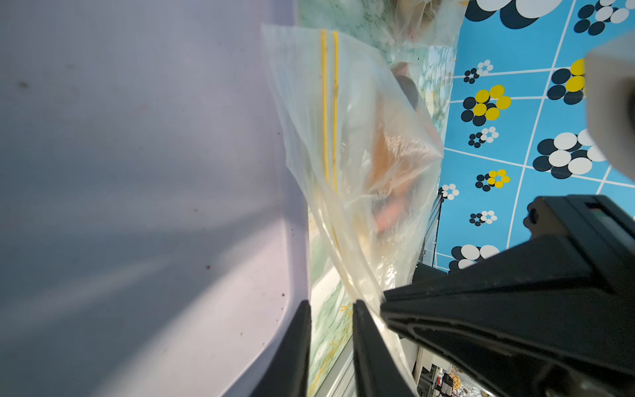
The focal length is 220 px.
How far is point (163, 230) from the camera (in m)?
0.080
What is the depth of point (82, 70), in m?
0.057
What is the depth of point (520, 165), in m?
0.546
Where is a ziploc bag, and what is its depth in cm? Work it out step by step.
Position in the image: (428, 21)
Edge pixels: (395, 23), (462, 23)
Size in pixels = 462 − 395 = 67 px
Physical size ≈ 6.7 cm
Depth = focal length × physical size ÷ size in pixels = 220 × 6.7 ÷ 67 = 22.0 cm
